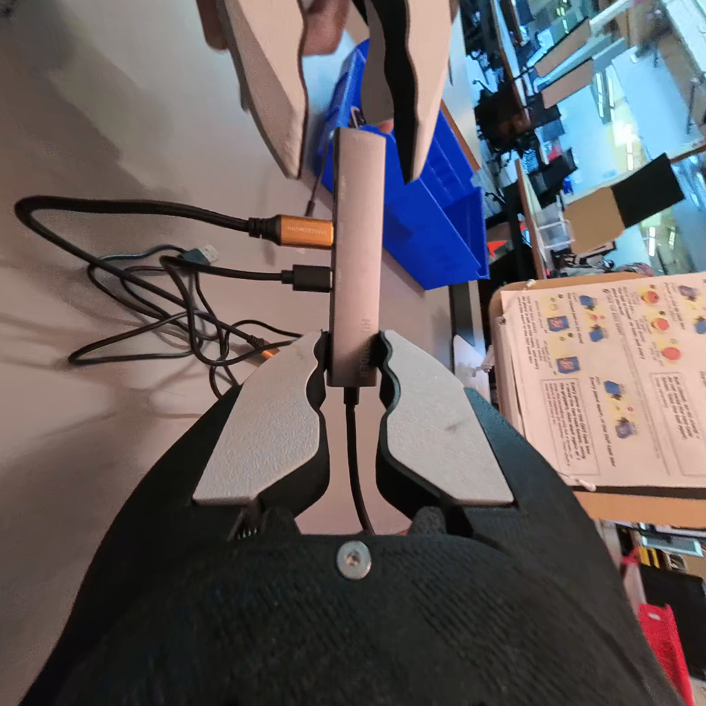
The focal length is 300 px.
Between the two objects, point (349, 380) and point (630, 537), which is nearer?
point (349, 380)

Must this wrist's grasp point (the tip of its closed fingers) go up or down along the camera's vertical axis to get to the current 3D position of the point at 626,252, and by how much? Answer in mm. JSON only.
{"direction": "up", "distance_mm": 1588}

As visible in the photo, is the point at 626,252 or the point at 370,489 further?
the point at 626,252

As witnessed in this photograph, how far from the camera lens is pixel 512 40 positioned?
11.052 ft

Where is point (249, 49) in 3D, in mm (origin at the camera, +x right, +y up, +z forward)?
(-33, 97, 95)

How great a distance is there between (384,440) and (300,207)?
31.7cm

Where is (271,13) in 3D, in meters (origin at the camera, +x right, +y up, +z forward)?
(-0.025, 0.107, 0.093)

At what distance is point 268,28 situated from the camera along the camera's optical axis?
9.4 centimetres

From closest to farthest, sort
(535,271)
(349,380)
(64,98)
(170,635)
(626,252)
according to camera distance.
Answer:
1. (170,635)
2. (349,380)
3. (64,98)
4. (535,271)
5. (626,252)

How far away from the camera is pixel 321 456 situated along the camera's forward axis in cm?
7.4

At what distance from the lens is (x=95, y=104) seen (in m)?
0.197

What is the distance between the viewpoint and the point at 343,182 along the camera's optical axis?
0.397 ft

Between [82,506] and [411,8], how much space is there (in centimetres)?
26.9

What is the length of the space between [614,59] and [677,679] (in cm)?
773.5

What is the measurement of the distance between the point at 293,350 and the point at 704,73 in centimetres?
776.3

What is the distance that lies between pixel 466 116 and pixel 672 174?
1.346m

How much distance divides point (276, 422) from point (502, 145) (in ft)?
14.274

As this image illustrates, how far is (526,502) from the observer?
0.206 ft

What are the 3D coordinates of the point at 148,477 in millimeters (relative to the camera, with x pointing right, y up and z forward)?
(-46, -28, 67)

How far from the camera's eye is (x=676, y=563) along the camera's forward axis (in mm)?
2645

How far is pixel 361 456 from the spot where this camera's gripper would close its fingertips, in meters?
0.211

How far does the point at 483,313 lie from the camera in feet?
7.150

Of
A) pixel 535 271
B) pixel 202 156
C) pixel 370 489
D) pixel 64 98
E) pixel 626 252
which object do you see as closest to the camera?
pixel 64 98

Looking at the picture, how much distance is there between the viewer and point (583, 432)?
1.301ft

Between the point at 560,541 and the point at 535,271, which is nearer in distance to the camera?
the point at 560,541

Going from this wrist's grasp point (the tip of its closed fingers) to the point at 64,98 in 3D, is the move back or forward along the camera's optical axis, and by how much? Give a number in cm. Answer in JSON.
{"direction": "forward", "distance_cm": 4.0}

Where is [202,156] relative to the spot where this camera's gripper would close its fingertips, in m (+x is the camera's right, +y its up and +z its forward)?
(-0.126, 0.157, 0.104)
